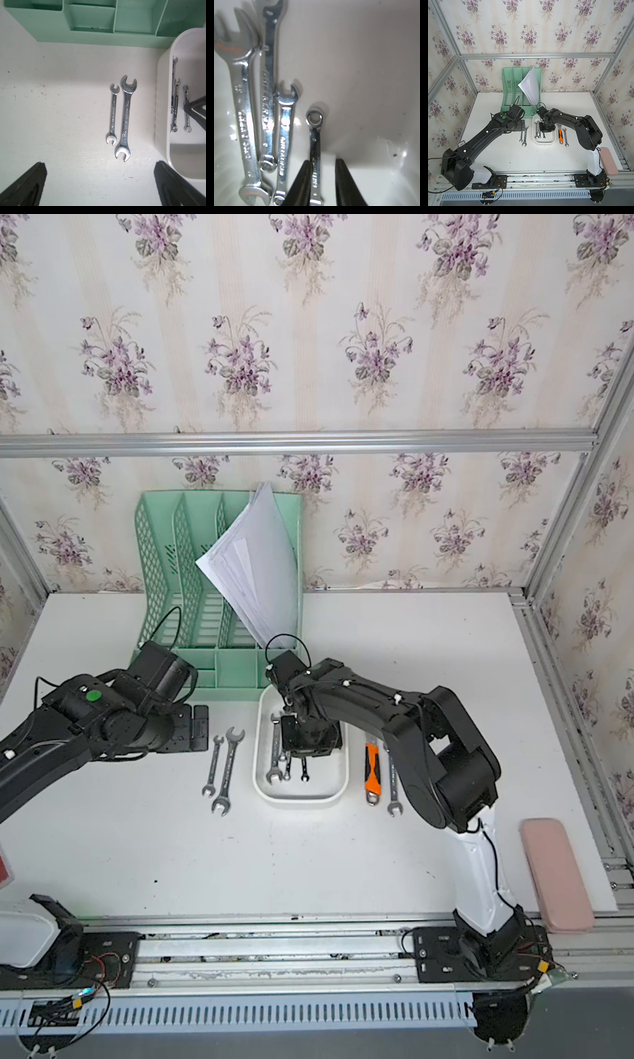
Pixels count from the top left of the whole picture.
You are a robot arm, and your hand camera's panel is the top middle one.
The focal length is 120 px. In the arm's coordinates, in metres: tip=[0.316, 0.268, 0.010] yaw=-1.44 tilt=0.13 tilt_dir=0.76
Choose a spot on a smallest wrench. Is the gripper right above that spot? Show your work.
Smallest wrench: pixel (314, 139)
Going straight down, the gripper lands at: (321, 166)
Gap right in the picture ≈ -0.005 m
Gap up in the picture ≈ 0.026 m
Picture right, in the arm's axes = (cos(yaw), sin(yaw)) = (cos(-1.44), sin(-1.44)) = (0.130, -0.991)
Picture up, in the arm's axes = (-sin(yaw), cos(yaw)) = (0.991, 0.130)
Move = gap right × picture right + gap up × picture up = -0.005 × (0.130, -0.991) + 0.026 × (0.991, 0.130) = (0.025, 0.008) m
Target = tip + move = (0.316, 0.268) + (0.025, 0.008) = (0.341, 0.276) m
Distance to move = √(0.025² + 0.008²) = 0.026 m
Lined up (within 0.02 m)? 0.026 ≥ 0.02, so no
